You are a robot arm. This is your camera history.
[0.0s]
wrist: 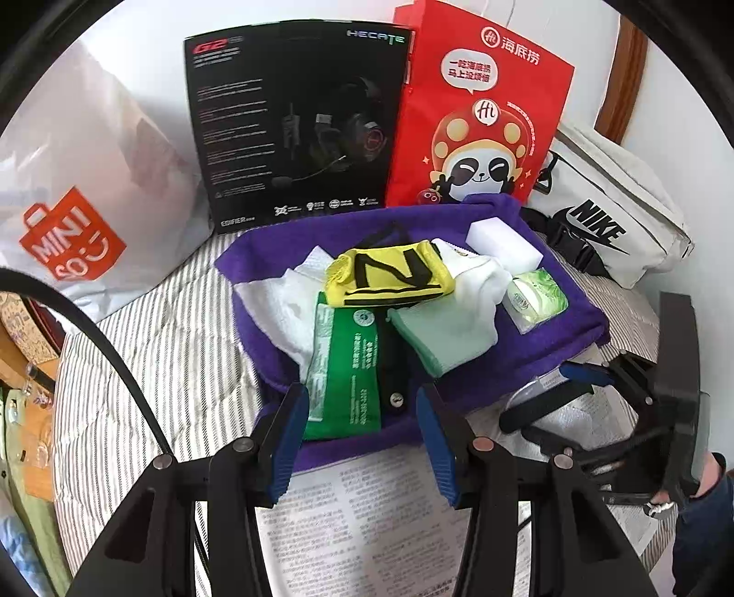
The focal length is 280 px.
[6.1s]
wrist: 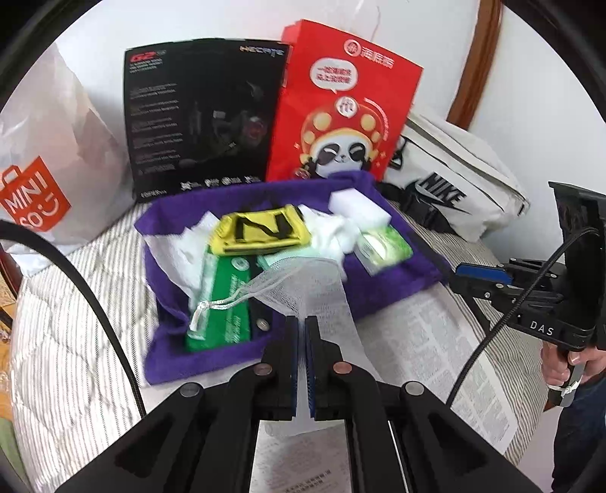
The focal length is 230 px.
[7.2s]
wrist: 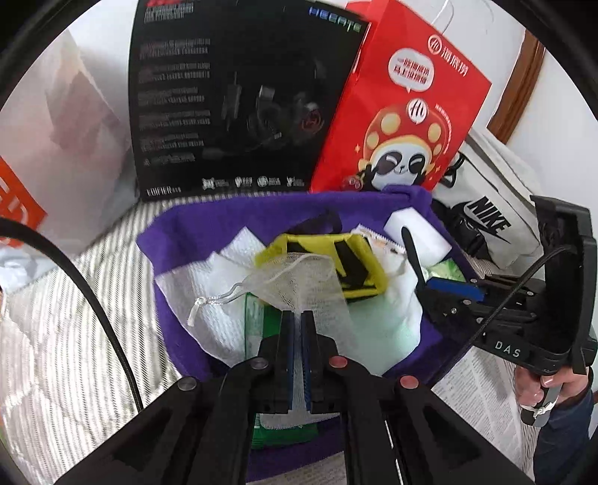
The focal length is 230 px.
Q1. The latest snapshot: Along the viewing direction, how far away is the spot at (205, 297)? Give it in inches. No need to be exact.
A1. 6

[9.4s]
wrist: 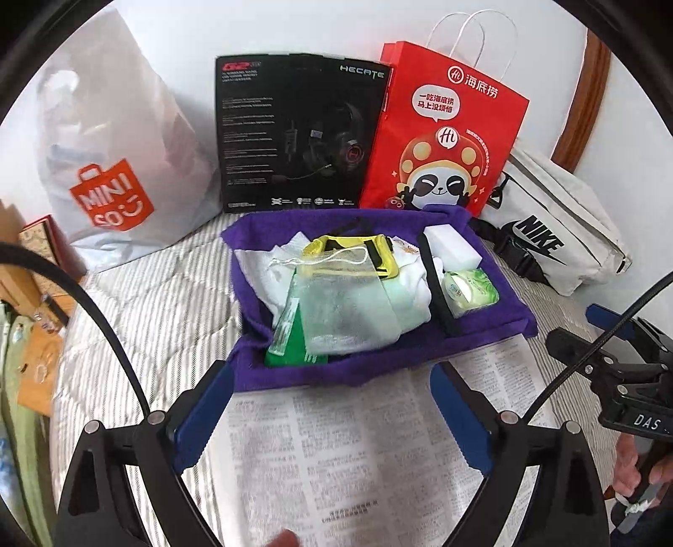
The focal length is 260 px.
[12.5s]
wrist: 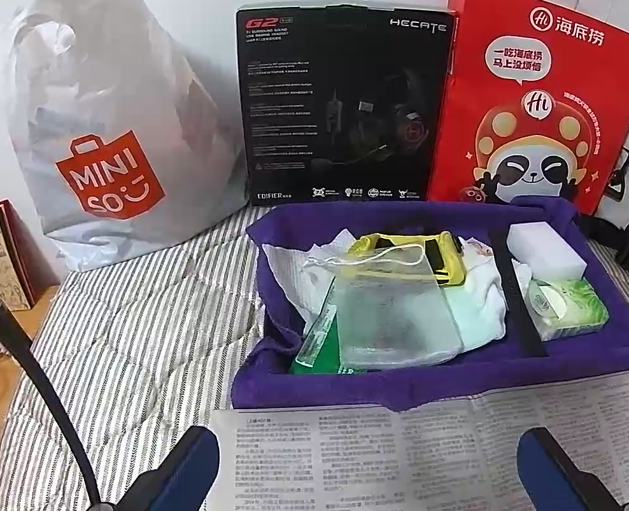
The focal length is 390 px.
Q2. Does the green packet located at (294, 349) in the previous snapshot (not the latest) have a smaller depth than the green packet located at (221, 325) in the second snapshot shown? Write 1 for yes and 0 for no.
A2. 0

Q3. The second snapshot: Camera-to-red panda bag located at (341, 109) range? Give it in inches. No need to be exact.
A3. 11

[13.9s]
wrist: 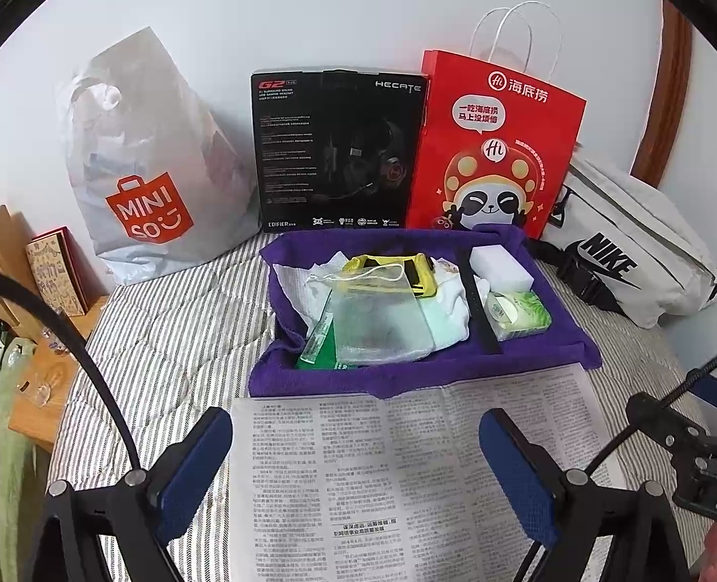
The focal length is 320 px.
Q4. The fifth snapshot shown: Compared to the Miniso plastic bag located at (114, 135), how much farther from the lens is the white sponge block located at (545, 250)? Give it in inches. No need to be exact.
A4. 2

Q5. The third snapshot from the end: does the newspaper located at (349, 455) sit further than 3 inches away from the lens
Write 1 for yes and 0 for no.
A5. 1

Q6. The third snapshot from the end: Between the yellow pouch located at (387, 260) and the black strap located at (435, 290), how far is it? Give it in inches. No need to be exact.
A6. 3

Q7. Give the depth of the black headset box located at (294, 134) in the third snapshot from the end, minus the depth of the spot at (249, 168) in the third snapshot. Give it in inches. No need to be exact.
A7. 2

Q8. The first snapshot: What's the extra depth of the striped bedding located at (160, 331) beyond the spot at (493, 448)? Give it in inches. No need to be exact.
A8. 6

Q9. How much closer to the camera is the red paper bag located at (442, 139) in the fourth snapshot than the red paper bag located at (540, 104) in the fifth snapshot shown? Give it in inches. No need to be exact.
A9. 2

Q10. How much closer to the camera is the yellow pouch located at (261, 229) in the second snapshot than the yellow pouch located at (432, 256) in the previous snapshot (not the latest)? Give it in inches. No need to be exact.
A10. 3

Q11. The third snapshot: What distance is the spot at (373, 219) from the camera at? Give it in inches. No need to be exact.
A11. 11

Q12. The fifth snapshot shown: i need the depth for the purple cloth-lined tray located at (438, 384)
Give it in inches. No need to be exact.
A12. 10

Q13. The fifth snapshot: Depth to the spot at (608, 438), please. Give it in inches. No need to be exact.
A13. 8

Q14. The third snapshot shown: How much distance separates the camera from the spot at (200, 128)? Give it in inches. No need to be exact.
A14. 7

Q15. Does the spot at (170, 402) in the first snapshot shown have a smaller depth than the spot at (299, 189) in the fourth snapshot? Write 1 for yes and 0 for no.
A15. 1

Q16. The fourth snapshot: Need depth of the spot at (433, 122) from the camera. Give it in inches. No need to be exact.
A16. 11

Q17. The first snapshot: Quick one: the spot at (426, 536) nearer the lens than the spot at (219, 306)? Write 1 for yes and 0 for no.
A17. 1

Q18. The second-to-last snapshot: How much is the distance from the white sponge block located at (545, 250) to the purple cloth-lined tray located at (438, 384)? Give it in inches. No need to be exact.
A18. 8

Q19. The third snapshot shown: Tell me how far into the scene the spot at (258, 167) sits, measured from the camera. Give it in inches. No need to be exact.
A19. 9

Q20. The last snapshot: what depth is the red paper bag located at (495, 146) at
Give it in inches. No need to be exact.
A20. 14

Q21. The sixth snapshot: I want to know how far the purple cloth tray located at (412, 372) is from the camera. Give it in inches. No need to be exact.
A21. 10

